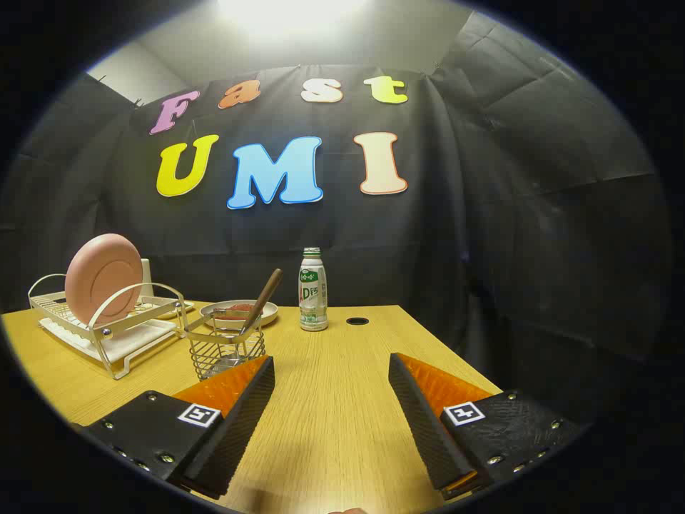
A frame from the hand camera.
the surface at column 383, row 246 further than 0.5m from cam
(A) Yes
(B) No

A

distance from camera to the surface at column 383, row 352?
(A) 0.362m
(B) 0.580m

A

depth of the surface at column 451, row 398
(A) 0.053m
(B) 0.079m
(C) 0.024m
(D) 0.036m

B

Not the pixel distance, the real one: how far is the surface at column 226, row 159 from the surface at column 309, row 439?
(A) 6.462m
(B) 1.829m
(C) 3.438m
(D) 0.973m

D

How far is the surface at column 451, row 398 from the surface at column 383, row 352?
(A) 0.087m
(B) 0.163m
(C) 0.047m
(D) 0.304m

D

